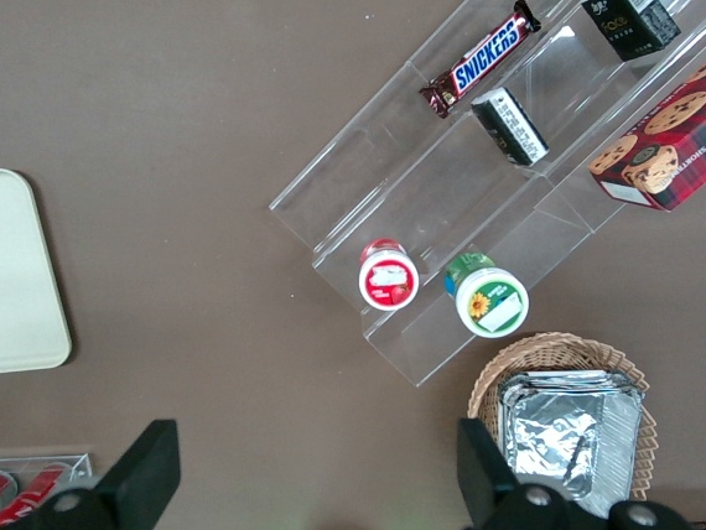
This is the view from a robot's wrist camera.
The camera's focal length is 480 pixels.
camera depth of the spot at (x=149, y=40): 54.8 cm
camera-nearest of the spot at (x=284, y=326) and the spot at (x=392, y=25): the spot at (x=392, y=25)
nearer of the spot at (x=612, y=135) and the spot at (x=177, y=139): the spot at (x=612, y=135)
